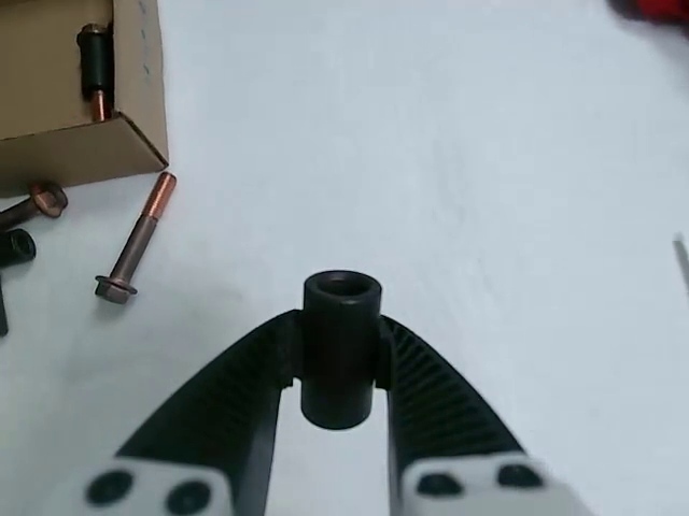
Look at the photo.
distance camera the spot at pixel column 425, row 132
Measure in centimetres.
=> 27.3 centimetres
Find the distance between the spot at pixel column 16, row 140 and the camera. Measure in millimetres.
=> 235 millimetres
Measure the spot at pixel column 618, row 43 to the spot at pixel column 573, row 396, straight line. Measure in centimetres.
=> 20.5 centimetres
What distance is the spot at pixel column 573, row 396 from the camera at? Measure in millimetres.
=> 226 millimetres
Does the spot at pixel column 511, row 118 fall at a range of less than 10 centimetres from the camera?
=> no
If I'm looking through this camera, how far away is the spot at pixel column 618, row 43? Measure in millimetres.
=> 283 millimetres
